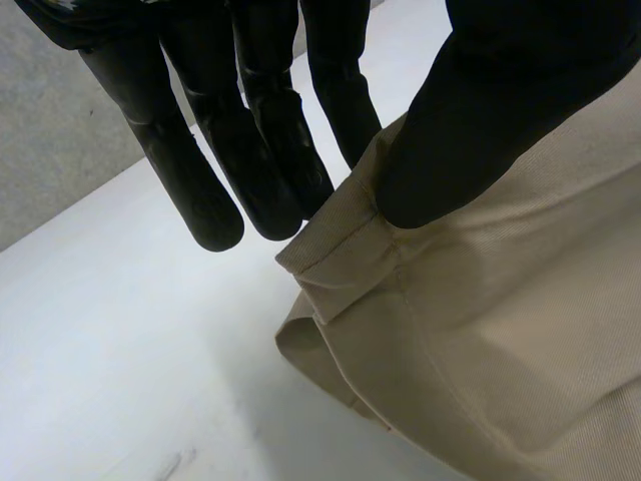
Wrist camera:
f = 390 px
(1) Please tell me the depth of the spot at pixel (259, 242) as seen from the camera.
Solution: It's 13.4 in away.
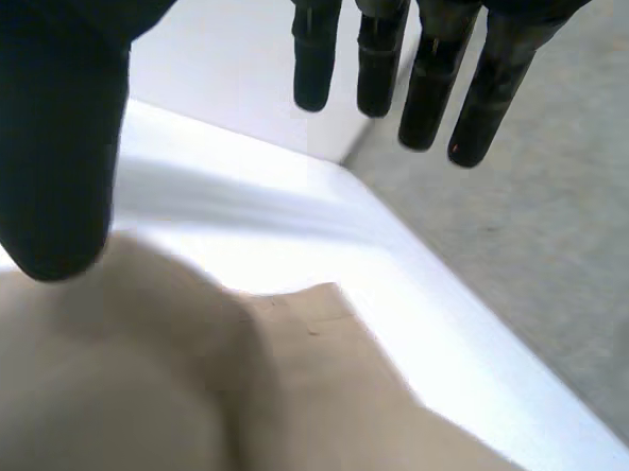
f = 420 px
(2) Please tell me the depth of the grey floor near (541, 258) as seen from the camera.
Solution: It's 25.6 in away.
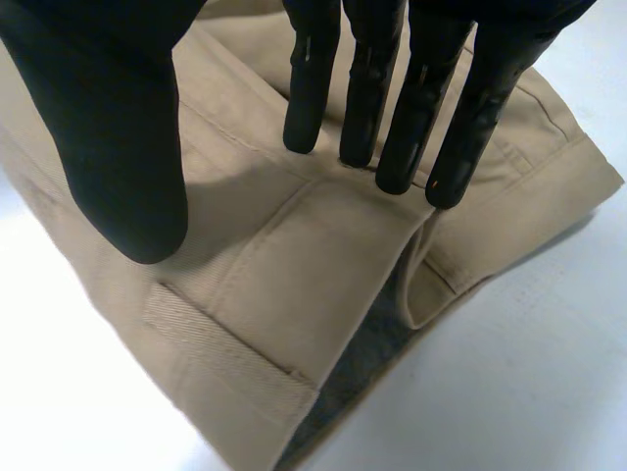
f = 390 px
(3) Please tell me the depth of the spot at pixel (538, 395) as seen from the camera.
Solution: It's 7.3 in away.
